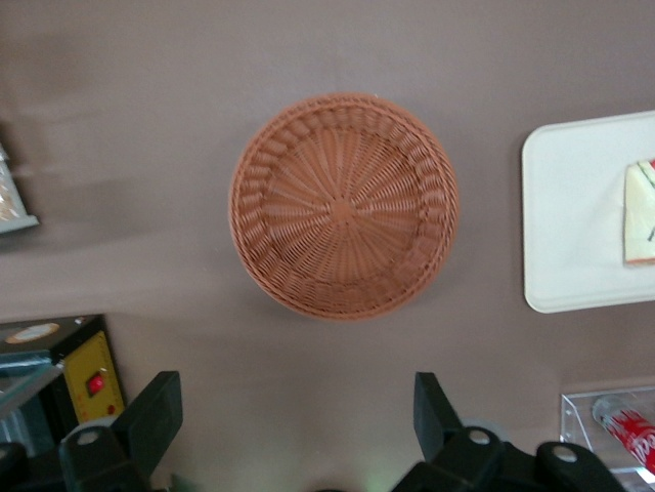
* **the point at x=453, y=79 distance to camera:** 51.7 centimeters
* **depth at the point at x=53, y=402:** 49.8 centimeters
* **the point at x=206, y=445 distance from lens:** 65.8 centimeters
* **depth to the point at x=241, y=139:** 54.0 centimeters
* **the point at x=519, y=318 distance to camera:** 59.4 centimeters
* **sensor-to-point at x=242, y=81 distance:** 52.3 centimeters
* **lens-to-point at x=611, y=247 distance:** 56.6 centimeters
